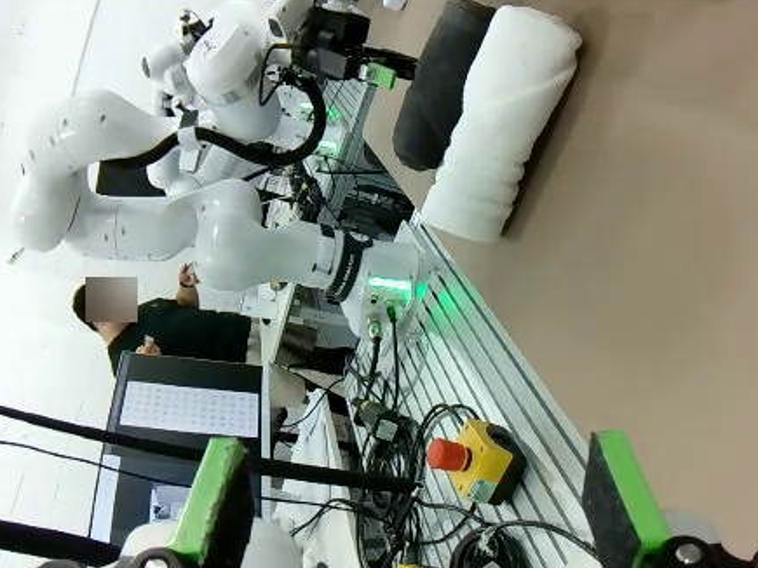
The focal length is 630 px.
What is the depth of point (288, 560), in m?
0.411
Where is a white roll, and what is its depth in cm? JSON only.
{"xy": [523, 67], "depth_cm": 51.8}
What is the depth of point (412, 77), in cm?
78.0
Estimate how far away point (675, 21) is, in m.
0.420
